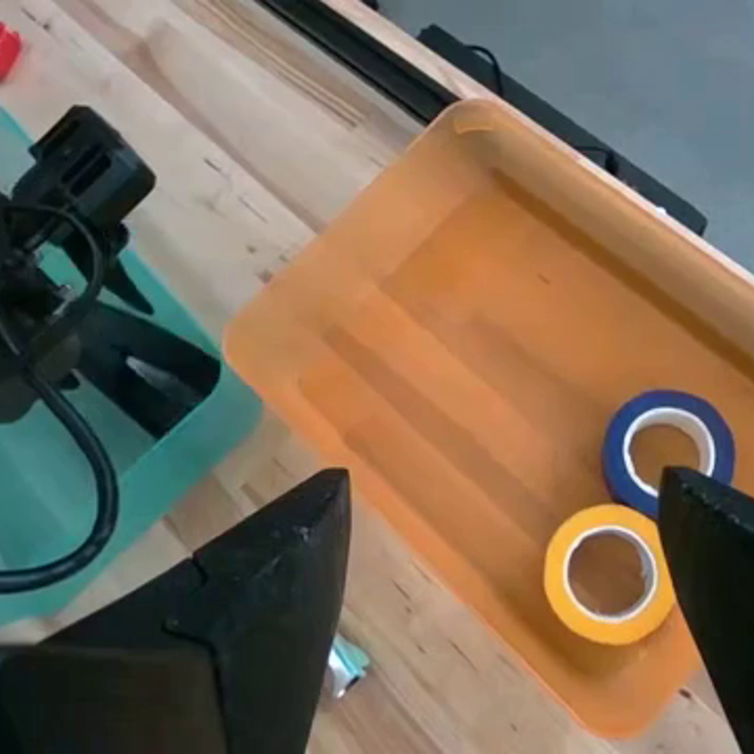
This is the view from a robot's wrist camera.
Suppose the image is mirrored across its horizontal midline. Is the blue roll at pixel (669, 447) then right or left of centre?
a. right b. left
a.
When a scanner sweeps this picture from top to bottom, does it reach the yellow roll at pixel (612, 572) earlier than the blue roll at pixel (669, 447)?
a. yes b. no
b.
